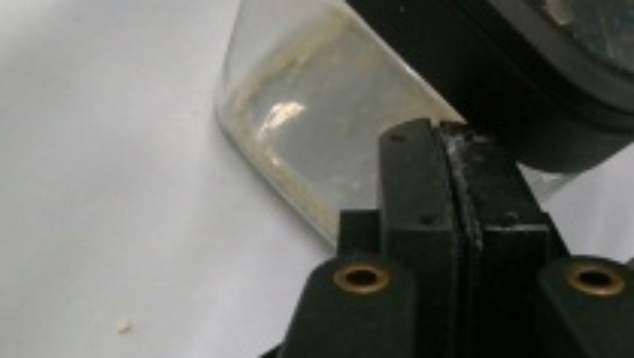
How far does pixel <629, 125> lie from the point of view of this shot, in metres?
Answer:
0.088 metres
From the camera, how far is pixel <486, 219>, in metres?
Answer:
0.079 metres
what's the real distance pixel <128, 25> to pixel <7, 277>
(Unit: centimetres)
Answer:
7.0 centimetres
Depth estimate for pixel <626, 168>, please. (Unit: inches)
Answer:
7.9 inches
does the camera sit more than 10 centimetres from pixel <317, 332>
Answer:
nope
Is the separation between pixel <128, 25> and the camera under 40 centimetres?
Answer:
yep
